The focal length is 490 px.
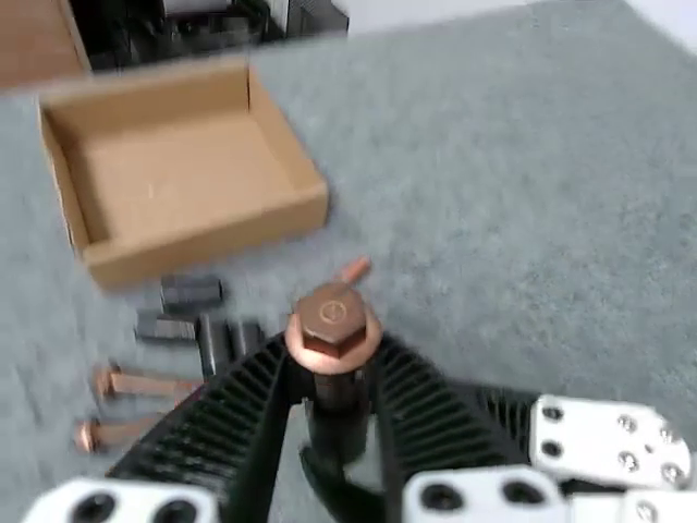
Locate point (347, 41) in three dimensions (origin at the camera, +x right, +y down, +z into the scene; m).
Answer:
(0.013, -0.217, 0.506)

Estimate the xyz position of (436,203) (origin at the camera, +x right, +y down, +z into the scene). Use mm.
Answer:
(78, -40, 384)

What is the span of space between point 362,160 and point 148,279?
190mm

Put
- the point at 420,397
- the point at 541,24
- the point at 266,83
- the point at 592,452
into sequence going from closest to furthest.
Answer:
1. the point at 420,397
2. the point at 592,452
3. the point at 266,83
4. the point at 541,24

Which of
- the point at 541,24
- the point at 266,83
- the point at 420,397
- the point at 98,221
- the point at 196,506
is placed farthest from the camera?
the point at 541,24

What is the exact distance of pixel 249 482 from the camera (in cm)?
8.5

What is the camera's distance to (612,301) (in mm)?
339

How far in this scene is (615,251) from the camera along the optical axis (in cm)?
36.5

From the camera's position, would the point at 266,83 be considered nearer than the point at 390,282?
No

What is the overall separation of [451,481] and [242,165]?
0.349m

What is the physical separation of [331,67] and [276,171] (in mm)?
151

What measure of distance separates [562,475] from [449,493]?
0.224ft

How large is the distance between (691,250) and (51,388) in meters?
0.443

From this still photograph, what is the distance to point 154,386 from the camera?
0.288 meters

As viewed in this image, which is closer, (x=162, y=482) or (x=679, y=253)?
(x=162, y=482)

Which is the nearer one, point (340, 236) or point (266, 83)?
point (340, 236)

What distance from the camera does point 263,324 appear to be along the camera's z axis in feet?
1.035

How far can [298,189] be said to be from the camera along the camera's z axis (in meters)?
0.378

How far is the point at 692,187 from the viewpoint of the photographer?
40.7 centimetres

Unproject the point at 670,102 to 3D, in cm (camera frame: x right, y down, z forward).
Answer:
(32.1, -14.5, 47.4)

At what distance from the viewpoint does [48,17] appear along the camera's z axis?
41.88 inches

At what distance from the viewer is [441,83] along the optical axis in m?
0.474
